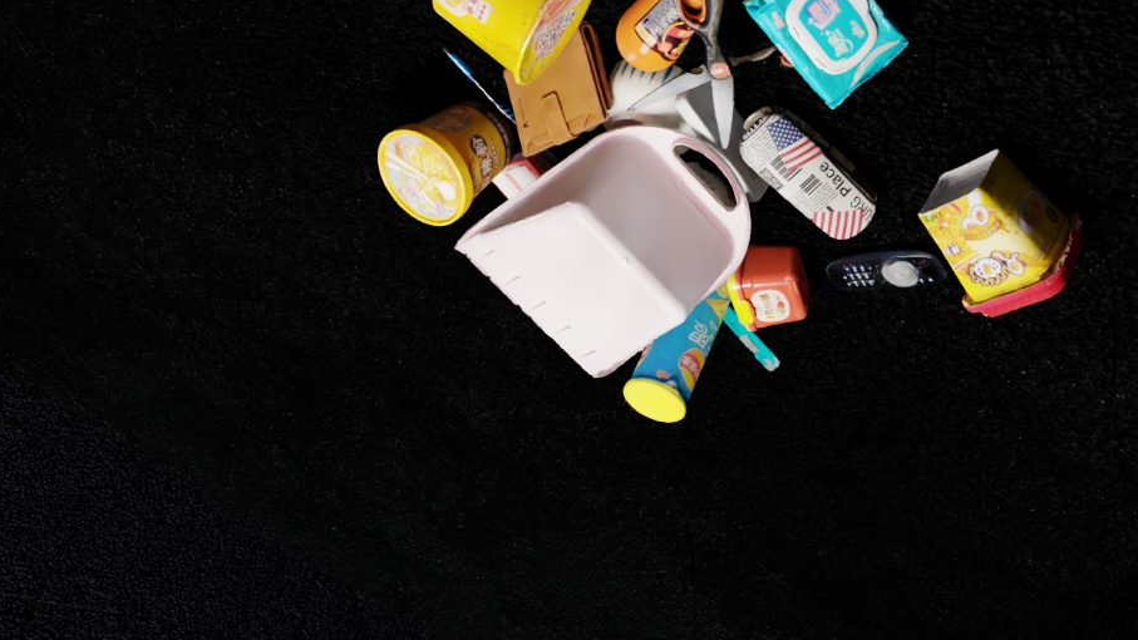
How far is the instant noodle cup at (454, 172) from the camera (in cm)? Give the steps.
Edge pixels: (488, 108), (402, 209)
True size parallel to the image plane ≈ 15.0 cm
Size in the image = √((488 - 402)² + (209 - 108)²) = 133 px
Focal length ≈ 1150 px
Distance from the camera = focal length × true size / size in the image = 1150 × 15.0 / 133 = 129.7 cm
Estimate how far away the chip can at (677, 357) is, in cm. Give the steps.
Edge pixels: (714, 292), (659, 422)
True size parallel to the image plane ≈ 16.0 cm
Size in the image = √((714 - 659)² + (422 - 292)²) = 141 px
Distance from the camera = focal length × true size / size in the image = 1150 × 16.0 / 141 = 130.5 cm
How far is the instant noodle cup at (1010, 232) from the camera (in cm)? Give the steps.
Edge pixels: (969, 161), (1041, 301)
True size parallel to the image plane ≈ 15.1 cm
Size in the image = √((1041 - 969)² + (301 - 161)²) = 157 px
Distance from the camera = focal length × true size / size in the image = 1150 × 15.1 / 157 = 110.6 cm
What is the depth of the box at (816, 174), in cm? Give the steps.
Edge pixels: (746, 119), (868, 224)
True size parallel to the image plane ≈ 16.2 cm
Size in the image = √((868 - 746)² + (224 - 119)²) = 161 px
Distance from the camera = focal length × true size / size in the image = 1150 × 16.2 / 161 = 115.7 cm
